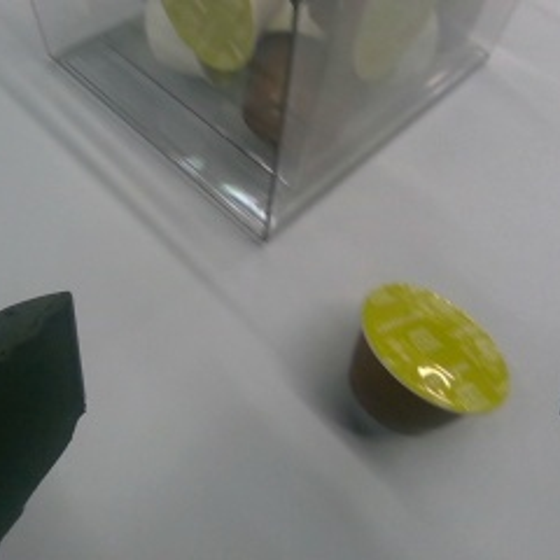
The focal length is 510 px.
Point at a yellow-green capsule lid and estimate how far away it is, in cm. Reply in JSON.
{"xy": [430, 344], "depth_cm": 15.9}
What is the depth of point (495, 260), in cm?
22.5
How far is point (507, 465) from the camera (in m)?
0.183
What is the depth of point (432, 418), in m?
0.157
